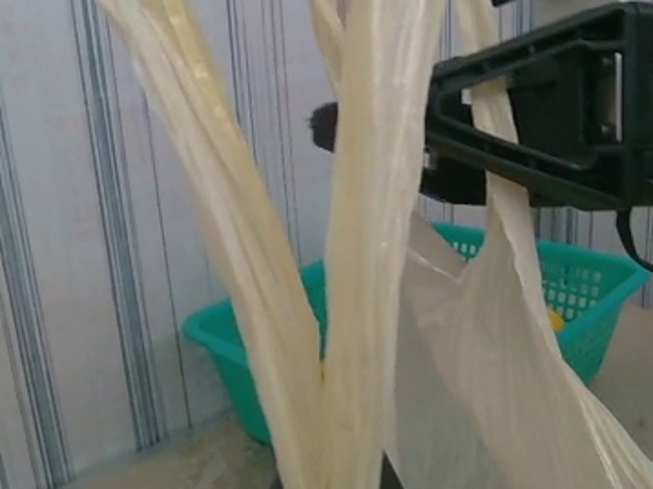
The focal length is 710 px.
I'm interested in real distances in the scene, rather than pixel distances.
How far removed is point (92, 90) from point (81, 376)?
0.759 ft

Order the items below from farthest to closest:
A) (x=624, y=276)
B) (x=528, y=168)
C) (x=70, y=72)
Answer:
(x=624, y=276) > (x=70, y=72) > (x=528, y=168)

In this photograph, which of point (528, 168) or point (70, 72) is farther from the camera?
point (70, 72)

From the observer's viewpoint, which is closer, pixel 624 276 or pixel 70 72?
pixel 70 72

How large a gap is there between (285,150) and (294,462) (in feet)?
2.00

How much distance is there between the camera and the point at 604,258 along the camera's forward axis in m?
0.67

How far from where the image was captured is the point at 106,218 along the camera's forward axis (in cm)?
57.1

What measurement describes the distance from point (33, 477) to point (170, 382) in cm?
13.2

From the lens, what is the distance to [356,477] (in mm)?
73

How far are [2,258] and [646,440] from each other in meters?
0.52

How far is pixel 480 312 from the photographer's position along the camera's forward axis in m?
0.23

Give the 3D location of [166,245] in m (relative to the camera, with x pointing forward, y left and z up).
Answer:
(0.611, 0.137, 0.000)

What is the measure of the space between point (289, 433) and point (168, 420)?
603 millimetres

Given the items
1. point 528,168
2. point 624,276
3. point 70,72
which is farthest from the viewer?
point 624,276

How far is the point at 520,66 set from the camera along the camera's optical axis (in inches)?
8.72

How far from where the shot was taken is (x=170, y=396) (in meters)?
0.64

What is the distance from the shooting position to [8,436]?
55.5cm

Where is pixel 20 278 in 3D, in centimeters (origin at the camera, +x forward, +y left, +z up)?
(53.6, 23.1, -2.5)

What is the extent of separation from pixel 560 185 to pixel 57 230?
429mm

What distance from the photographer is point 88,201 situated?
1.835ft

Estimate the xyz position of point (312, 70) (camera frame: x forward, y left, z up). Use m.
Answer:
(0.673, 0.013, 0.167)

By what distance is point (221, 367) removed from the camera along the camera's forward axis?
0.55m
